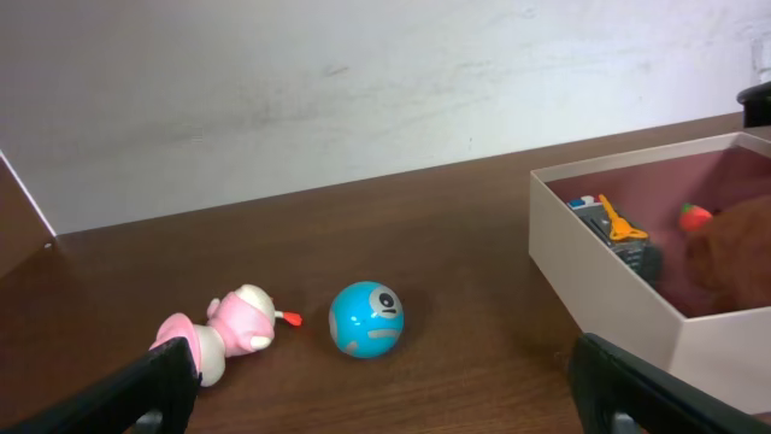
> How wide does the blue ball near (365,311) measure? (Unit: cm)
5.6
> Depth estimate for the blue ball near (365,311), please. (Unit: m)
0.289
